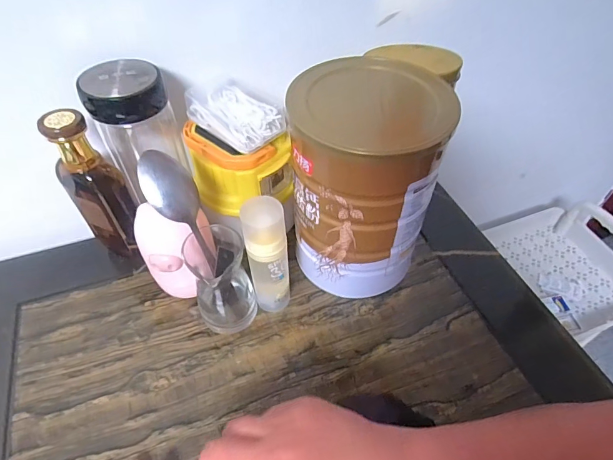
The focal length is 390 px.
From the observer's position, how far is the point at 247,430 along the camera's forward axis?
0.257 metres

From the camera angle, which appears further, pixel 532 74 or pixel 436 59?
pixel 532 74

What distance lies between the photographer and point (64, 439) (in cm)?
31.3

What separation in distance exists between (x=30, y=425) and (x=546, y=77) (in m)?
0.964

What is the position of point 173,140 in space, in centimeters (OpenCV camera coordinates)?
(-12.9, -8.6, 38.6)

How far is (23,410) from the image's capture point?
32.7 centimetres

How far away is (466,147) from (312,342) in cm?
80.8

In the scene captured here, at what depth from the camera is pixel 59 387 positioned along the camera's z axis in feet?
1.117

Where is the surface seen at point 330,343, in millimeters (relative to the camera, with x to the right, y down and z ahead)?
(23, 108, 368)

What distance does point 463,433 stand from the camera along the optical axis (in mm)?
252

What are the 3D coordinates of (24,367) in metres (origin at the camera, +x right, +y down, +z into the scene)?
(-0.249, 0.122, 0.351)

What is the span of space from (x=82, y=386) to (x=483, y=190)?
3.183ft

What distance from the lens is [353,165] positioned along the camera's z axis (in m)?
0.294

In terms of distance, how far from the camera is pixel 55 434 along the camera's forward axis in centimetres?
31.6

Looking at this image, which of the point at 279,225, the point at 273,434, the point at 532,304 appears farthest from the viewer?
the point at 532,304

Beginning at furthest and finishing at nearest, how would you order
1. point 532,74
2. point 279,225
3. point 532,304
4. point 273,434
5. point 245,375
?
point 532,74
point 532,304
point 245,375
point 279,225
point 273,434

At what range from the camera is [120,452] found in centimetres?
30.8

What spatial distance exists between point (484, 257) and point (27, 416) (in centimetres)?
45.6

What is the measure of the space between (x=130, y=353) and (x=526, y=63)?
2.898 feet

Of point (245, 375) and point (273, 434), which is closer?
point (273, 434)

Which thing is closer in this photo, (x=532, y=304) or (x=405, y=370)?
(x=405, y=370)

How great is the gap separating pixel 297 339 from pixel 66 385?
0.203 m

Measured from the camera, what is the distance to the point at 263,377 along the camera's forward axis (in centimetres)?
34.8
